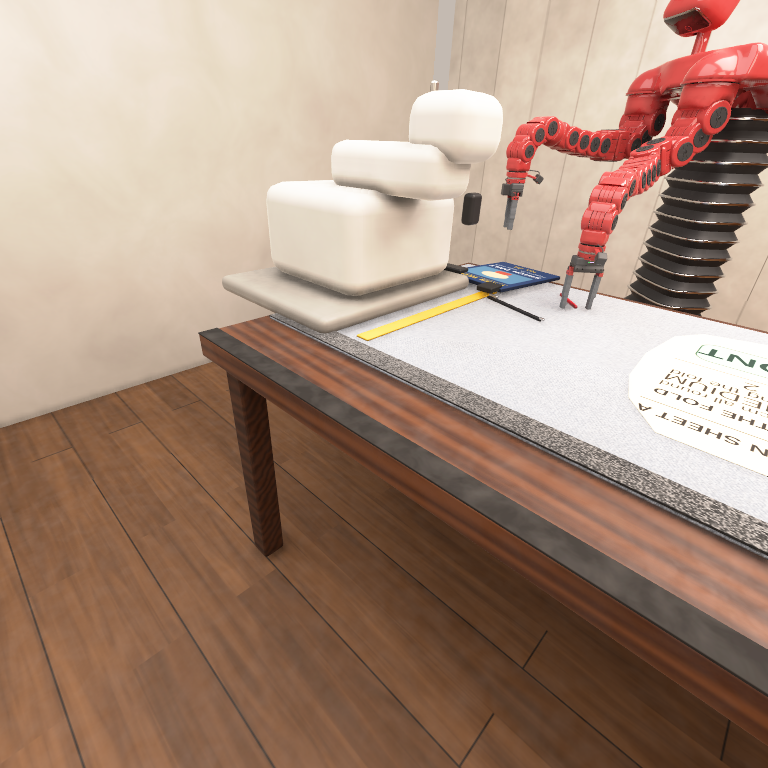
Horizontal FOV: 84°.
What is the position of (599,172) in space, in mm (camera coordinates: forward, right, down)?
(2659, 1343, -1318)

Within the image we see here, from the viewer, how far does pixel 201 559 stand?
4.425 ft

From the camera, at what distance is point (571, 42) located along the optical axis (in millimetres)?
2537

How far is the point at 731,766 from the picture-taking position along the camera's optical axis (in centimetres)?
93.6

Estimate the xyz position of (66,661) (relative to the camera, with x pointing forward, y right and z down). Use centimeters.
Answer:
(107.6, -80.0, 70.0)

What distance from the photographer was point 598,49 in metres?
2.46

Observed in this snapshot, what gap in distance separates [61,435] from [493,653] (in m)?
1.92

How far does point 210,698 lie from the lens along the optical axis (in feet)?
3.33

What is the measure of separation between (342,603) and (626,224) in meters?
2.70

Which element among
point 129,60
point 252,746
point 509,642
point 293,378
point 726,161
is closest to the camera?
point 293,378

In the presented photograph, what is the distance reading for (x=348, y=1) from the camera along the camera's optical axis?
233.9cm

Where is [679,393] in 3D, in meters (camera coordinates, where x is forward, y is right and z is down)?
(0.832, 0.576, 0.019)

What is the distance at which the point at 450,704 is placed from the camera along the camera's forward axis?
1.02 metres

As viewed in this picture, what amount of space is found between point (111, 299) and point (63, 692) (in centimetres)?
162.0

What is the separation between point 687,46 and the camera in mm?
2198

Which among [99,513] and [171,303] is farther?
[171,303]

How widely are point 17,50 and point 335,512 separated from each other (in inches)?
79.36

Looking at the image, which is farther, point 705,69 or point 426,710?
point 705,69

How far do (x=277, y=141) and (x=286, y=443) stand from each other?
65.45 inches

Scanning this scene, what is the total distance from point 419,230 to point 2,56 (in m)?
1.66

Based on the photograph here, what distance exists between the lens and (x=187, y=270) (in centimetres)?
224.2

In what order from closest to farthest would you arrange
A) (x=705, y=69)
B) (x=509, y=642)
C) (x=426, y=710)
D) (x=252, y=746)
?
1. (x=252, y=746)
2. (x=426, y=710)
3. (x=509, y=642)
4. (x=705, y=69)

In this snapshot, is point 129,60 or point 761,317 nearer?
point 129,60
